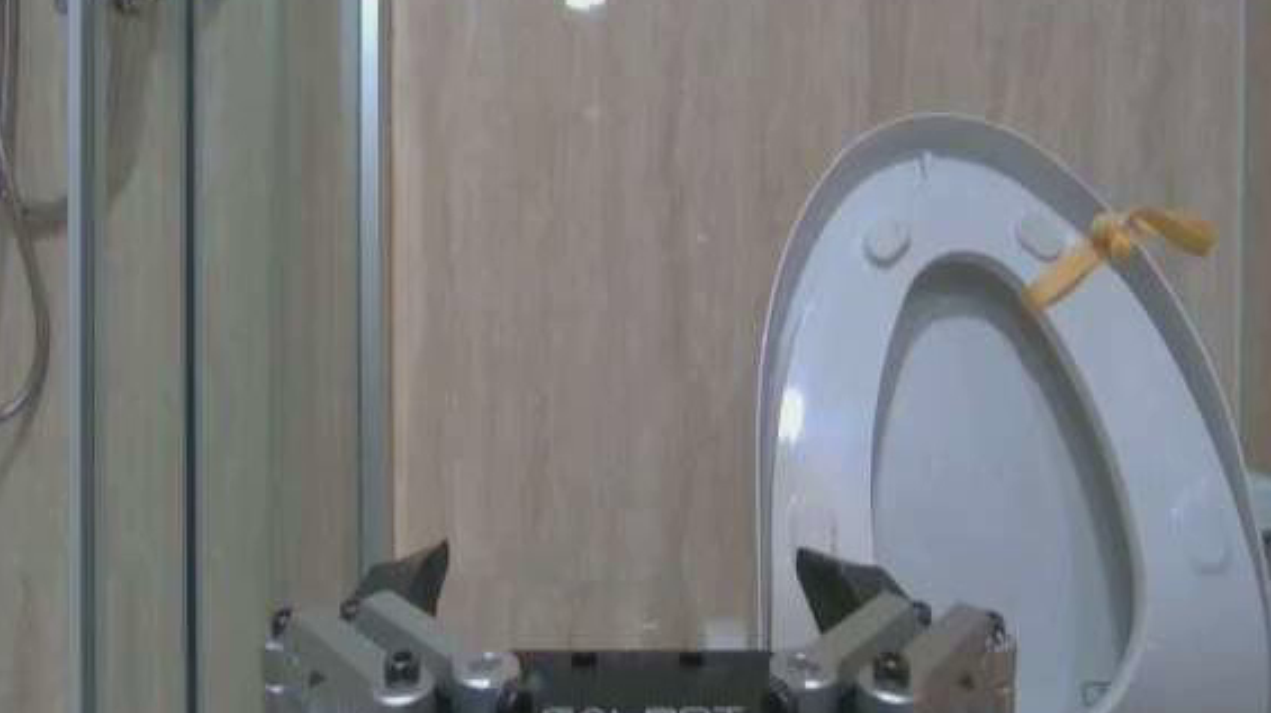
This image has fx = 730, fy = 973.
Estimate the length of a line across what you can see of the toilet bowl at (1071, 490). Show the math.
Physical size ≈ 37.2 cm
Edge pixels: (759, 500), (1245, 485)
Size in pixels = √((1245 - 759)² + (500 - 485)²) = 486 px
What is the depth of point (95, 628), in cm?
42.2
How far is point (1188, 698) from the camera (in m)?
0.509
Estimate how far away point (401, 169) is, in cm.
91.8
